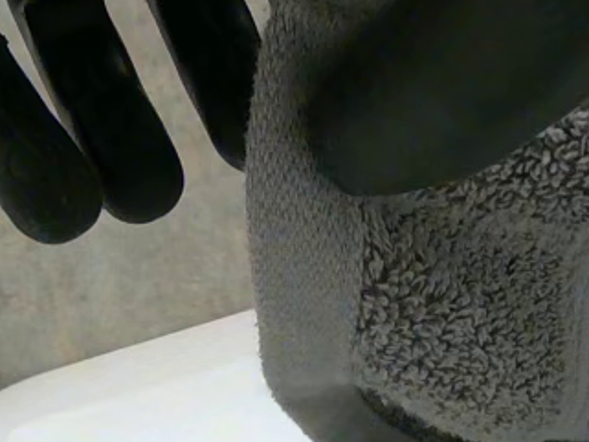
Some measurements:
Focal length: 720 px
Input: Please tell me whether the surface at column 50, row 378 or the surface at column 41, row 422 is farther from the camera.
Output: The surface at column 50, row 378
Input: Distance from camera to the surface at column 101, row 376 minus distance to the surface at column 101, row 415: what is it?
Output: 83 mm
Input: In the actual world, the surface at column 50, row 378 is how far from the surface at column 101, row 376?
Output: 64 mm
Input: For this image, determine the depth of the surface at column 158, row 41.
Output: 640 mm
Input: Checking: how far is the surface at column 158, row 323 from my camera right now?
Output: 659 mm
